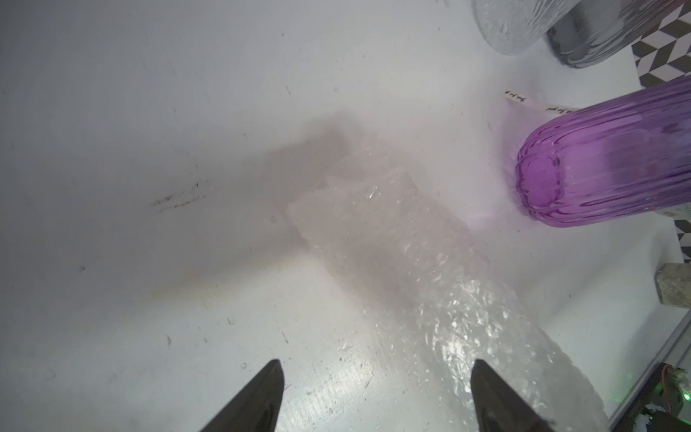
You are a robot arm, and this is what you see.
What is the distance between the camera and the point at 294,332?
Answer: 17.5 cm.
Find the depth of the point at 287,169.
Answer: 17.6 cm.
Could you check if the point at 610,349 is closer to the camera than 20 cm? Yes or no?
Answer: No.
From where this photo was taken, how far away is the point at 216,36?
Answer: 16.4 cm.
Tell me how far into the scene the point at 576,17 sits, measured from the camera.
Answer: 26.8 cm.
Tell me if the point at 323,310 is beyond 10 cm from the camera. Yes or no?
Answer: Yes.
